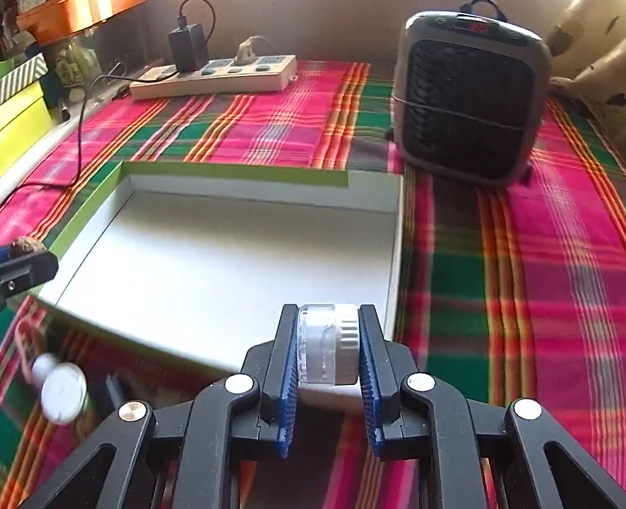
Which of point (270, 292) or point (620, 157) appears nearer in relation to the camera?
point (270, 292)

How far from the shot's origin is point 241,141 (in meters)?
0.331

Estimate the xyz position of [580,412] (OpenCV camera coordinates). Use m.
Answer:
(0.149, 0.094, 0.141)

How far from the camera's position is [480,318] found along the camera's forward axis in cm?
19.1

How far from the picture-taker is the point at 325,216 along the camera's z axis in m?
0.252

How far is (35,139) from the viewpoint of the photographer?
1.396 ft

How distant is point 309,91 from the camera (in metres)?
0.402

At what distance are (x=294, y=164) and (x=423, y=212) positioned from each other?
12.0cm

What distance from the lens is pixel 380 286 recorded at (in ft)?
0.690

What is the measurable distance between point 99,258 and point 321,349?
0.740 feet

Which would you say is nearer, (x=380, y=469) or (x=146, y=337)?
(x=380, y=469)

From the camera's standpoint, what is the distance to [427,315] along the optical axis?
0.648ft

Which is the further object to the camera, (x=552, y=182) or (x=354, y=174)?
(x=552, y=182)

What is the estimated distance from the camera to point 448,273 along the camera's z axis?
215 millimetres

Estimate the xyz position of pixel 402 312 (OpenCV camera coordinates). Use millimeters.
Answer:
(52, 34, 201)

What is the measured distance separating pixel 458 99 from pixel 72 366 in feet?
0.983

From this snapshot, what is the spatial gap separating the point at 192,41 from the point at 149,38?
28.8 cm
